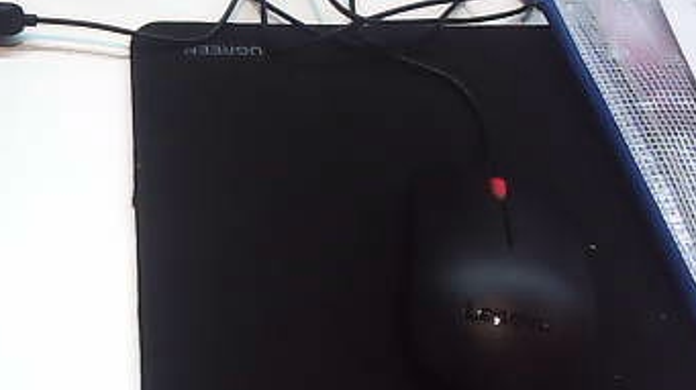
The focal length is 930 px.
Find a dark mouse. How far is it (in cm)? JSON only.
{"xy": [501, 305], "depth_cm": 29.6}
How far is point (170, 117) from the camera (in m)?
0.39
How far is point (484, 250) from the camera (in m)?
0.31
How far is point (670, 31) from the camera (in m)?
0.44
